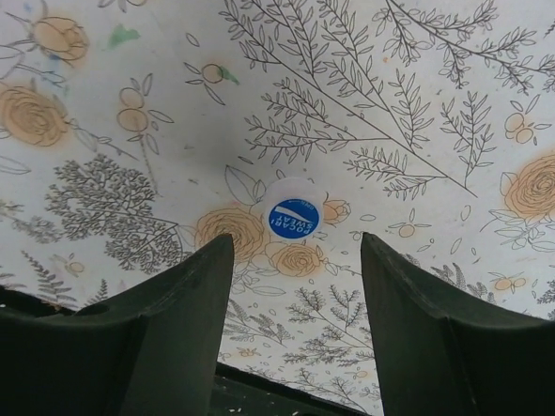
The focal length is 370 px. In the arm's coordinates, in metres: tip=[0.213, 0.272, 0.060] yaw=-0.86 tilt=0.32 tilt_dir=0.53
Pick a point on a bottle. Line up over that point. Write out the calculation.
Bottle: pixel (293, 200)
Where the gripper would land: (294, 203)
Error right in the image ≈ -0.001 m
Error up in the image ≈ 0.001 m
Image right, in the arm's axes = (cos(yaw), sin(yaw)) = (cos(-0.86), sin(-0.86)) = (0.652, -0.758)
Image up, in the arm's axes = (-sin(yaw), cos(yaw)) = (0.758, 0.652)
Move = error right × image right + error up × image up = -0.001 × (0.652, -0.758) + 0.001 × (0.758, 0.652) = (0.000, 0.001) m
Goal = tip + move = (0.213, 0.272) + (0.000, 0.001) = (0.213, 0.273) m
Length of the move = √(0.000² + 0.001²) = 0.001 m
Lined up to begin with (within 0.02 m)? 0.001 < 0.02, so yes
